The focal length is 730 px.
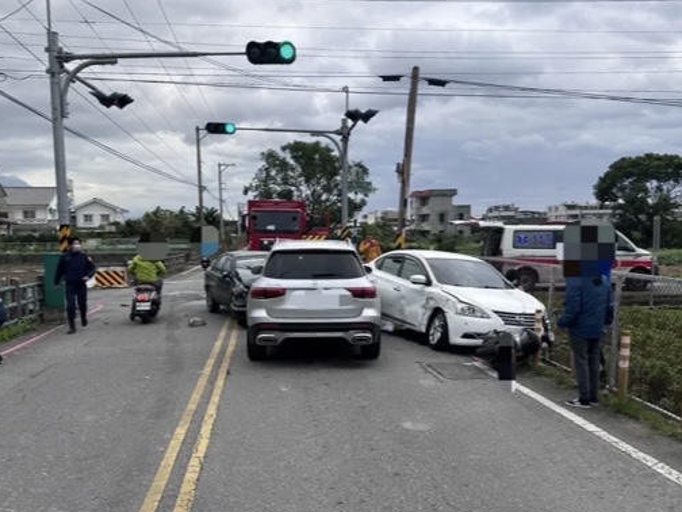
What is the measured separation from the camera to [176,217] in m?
75.0

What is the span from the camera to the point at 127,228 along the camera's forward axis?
70680 millimetres

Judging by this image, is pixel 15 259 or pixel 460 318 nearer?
pixel 460 318

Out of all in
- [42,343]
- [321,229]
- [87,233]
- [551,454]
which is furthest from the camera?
[87,233]

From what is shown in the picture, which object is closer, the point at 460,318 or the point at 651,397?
the point at 651,397

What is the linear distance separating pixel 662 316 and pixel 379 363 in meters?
4.20

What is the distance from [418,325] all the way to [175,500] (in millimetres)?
7466

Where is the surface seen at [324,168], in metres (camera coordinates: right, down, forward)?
(-1.69, -8.75, 73.82)

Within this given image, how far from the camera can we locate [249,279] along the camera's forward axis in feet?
48.7

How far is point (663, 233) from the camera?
50.4m

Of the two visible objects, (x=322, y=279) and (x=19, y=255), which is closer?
(x=322, y=279)

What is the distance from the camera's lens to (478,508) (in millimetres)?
4732

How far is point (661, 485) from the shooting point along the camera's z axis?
17.2 feet

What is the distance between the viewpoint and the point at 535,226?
21.2 m

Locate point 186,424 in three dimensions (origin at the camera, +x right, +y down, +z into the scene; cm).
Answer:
(-149, 162, 692)

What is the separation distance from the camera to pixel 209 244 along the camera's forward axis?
51.7 metres

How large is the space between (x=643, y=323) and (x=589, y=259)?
3.88 metres

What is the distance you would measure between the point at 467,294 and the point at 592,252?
134 inches

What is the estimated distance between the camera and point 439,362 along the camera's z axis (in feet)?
34.1

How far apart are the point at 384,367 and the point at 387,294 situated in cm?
344

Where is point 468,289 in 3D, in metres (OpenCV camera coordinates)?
(2.01, 0.53, 11.37)

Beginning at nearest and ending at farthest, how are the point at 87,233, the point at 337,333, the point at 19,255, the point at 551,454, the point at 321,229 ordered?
1. the point at 551,454
2. the point at 337,333
3. the point at 321,229
4. the point at 19,255
5. the point at 87,233

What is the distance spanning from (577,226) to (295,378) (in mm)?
3897
